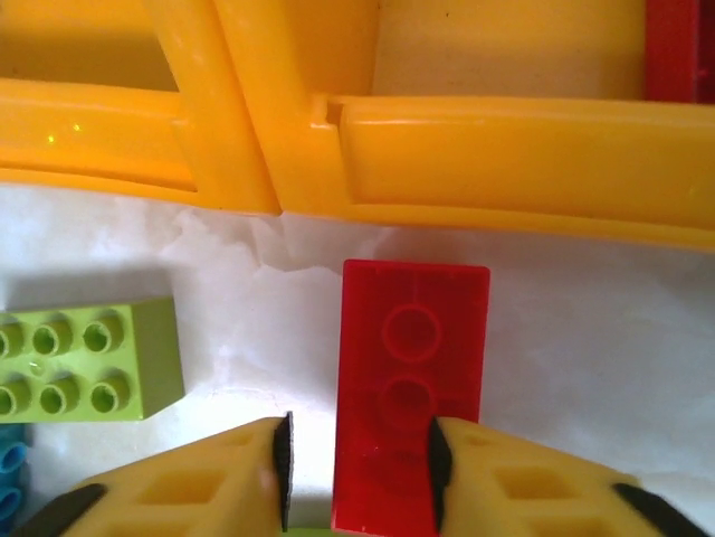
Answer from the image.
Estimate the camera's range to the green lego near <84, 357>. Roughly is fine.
119 mm

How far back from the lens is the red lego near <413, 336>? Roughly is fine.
98 mm

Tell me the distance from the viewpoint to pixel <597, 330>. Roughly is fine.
112 mm

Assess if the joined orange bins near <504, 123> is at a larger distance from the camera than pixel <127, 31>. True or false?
false

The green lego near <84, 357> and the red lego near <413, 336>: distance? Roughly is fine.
90 mm

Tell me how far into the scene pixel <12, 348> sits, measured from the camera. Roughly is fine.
119 mm

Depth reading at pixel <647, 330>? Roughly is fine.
109 mm

